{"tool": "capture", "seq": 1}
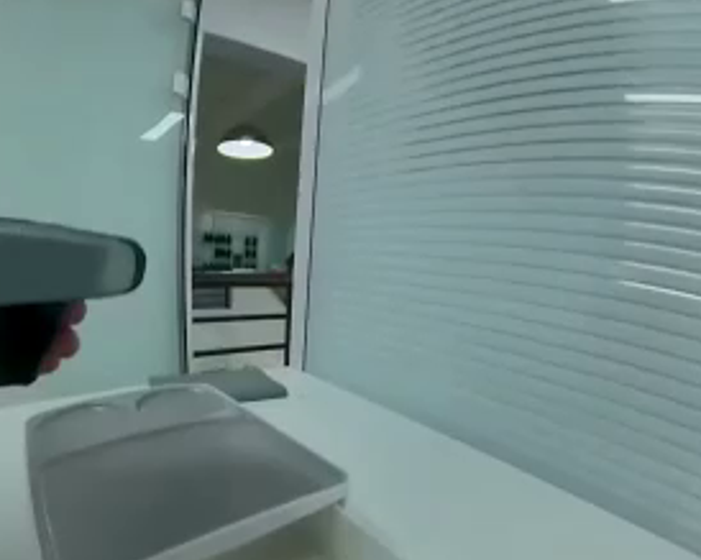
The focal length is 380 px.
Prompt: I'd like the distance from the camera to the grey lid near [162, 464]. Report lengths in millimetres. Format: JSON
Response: {"answer_mm": 220}

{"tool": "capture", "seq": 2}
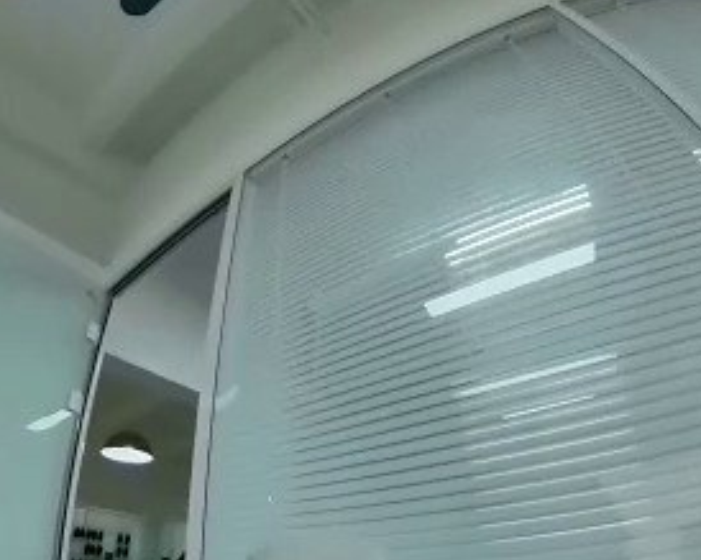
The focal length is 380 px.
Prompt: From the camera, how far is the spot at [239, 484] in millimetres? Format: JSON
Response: {"answer_mm": 635}

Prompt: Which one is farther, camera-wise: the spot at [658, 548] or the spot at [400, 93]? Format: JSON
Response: {"answer": "spot at [400, 93]"}

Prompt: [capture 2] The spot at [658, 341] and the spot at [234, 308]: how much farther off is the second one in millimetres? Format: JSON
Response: {"answer_mm": 536}

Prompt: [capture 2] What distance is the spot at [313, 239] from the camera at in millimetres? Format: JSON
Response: {"answer_mm": 939}

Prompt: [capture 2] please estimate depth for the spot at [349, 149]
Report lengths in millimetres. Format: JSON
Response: {"answer_mm": 1086}

